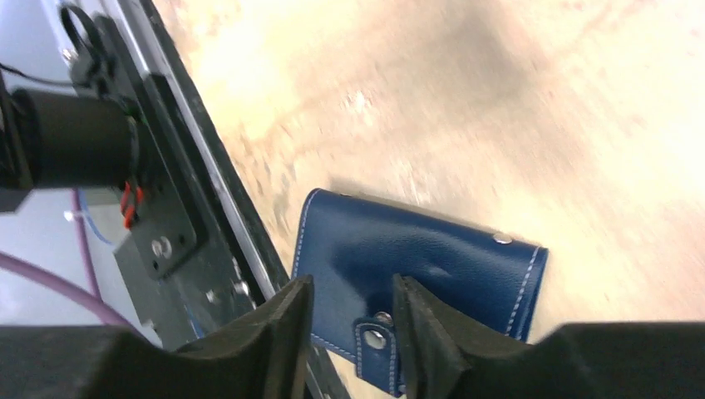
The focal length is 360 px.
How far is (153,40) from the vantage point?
0.849ft

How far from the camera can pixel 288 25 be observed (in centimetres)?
19.1

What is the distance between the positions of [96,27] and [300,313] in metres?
0.304

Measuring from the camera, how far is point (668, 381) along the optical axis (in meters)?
0.030

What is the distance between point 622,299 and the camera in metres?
0.124

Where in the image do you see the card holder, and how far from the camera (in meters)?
[424, 249], 0.145 meters

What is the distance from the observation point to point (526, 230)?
13.8 cm

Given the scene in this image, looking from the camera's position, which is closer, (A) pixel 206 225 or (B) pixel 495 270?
(B) pixel 495 270

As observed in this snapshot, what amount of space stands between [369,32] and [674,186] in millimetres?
132

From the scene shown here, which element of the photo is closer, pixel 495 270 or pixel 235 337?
pixel 235 337

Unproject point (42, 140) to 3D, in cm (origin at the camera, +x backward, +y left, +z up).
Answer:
(-20.4, 18.1, 3.6)

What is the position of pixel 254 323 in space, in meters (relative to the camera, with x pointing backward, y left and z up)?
(-0.089, 0.026, -0.030)

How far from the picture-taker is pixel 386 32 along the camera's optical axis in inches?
6.37

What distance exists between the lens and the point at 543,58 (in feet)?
0.427

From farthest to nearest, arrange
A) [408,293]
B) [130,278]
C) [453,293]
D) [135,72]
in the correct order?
[130,278], [135,72], [453,293], [408,293]

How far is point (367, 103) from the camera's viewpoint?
0.559 ft

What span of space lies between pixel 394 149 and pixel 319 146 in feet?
0.142

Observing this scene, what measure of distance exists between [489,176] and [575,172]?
30 mm
